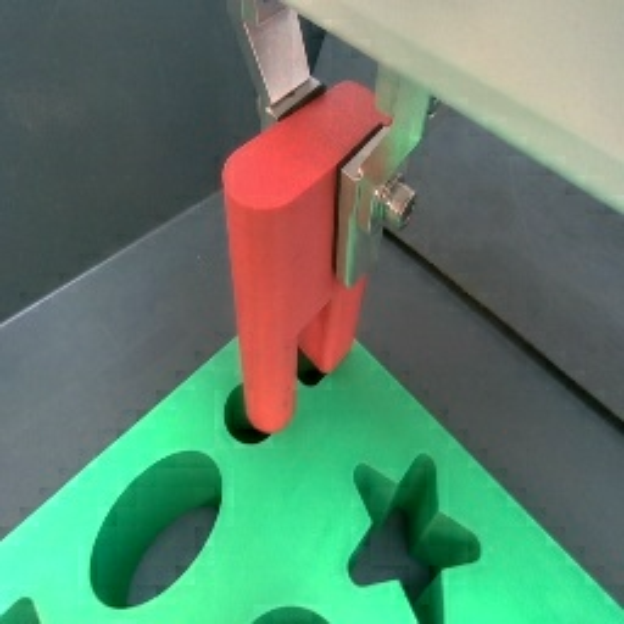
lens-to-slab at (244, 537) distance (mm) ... 155
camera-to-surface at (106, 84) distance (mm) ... 268
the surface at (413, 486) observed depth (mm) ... 194
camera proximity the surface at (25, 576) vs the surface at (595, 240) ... surface at (25, 576)
